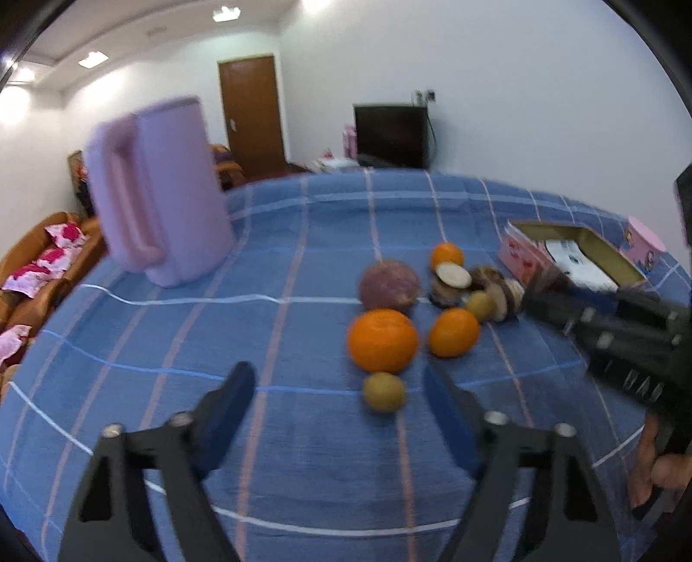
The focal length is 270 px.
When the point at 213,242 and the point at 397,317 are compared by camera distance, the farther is the point at 213,242.
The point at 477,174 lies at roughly 122.8 centimetres from the camera.
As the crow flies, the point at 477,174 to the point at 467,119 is 33.3 centimetres.
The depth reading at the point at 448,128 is 125.4 centimetres.
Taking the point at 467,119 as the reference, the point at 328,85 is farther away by 101.9 centimetres.
